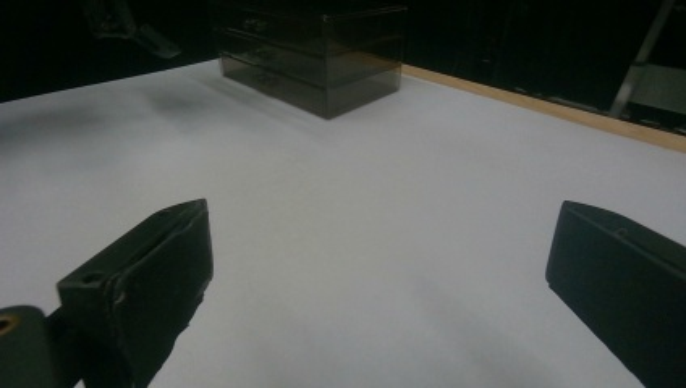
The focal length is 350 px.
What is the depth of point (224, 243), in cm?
23.6
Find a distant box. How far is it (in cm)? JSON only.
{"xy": [316, 55], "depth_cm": 36.1}
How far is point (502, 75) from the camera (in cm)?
157.4
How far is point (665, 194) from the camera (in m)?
0.276
